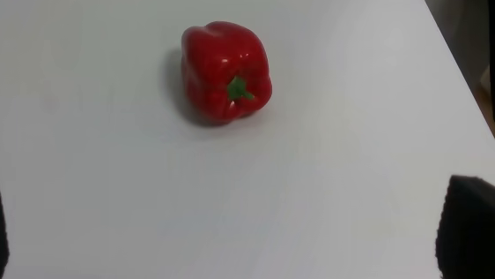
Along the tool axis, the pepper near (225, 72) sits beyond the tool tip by twenty-nine centimetres.
